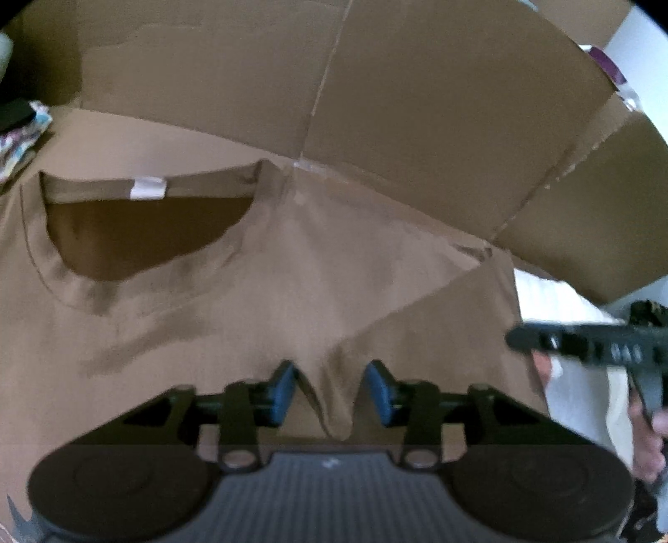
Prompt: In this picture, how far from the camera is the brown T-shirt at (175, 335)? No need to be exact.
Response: Maybe 15 cm.

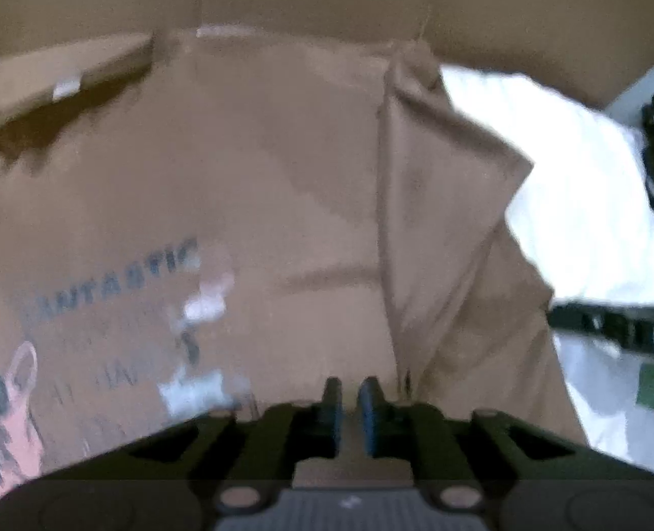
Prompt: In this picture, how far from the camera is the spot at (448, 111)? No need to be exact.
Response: Maybe 21 cm.

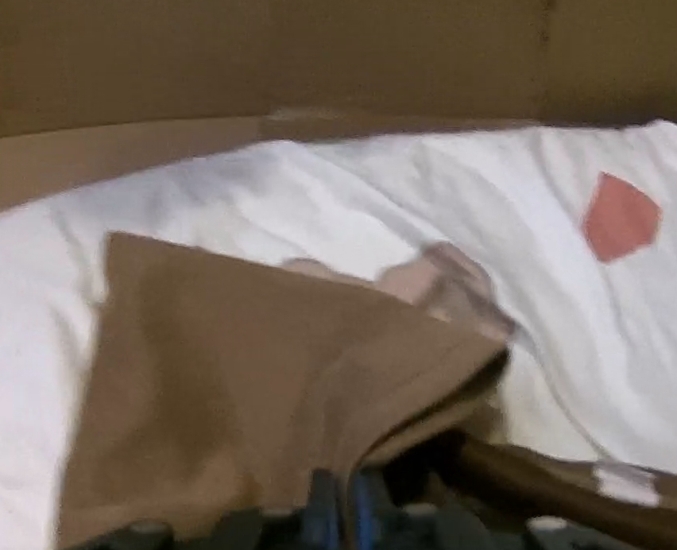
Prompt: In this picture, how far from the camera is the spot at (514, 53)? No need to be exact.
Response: Maybe 47 cm.

